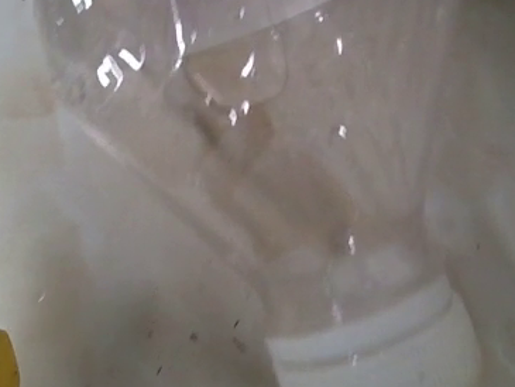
**Robot, is the white cap at (370,382) under 4 centimeters from your finger tips?
a) Yes
b) No**
a

